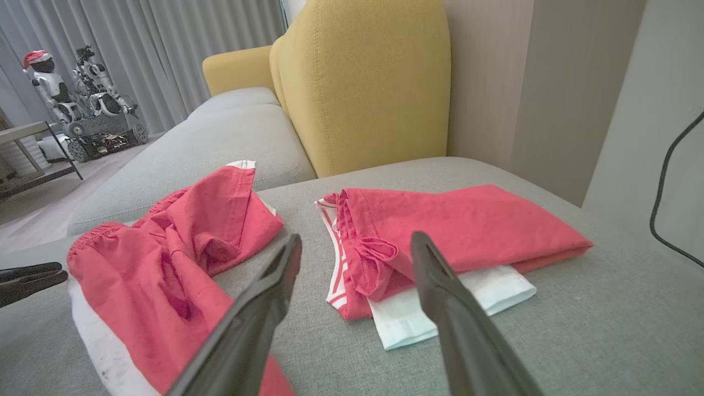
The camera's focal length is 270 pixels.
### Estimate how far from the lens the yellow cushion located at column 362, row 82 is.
0.508 m

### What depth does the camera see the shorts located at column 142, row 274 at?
0.220 m

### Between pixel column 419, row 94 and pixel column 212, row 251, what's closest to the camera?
Pixel column 212, row 251

